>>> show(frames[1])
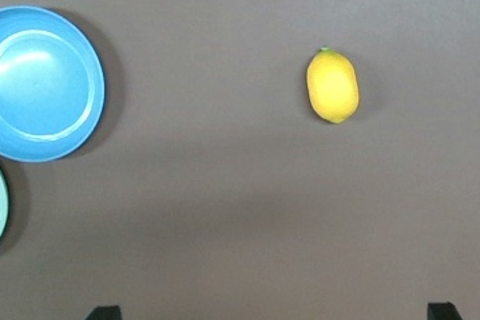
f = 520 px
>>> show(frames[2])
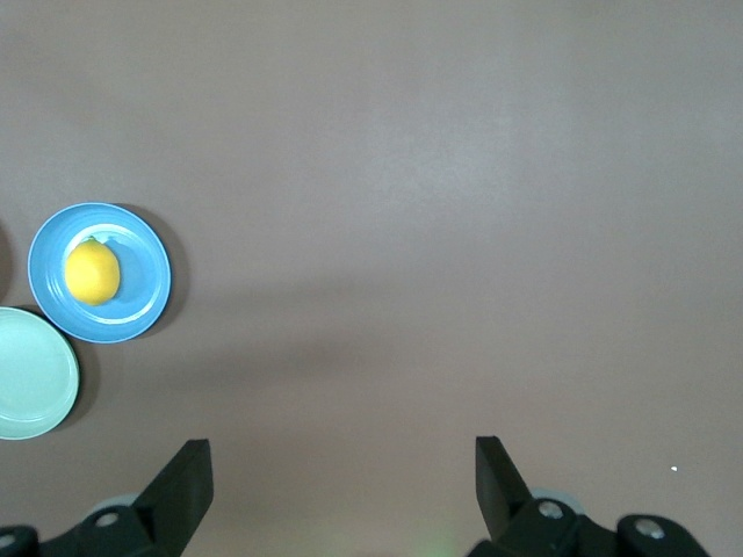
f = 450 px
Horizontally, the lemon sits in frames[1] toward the right.
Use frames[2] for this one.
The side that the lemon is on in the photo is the left.
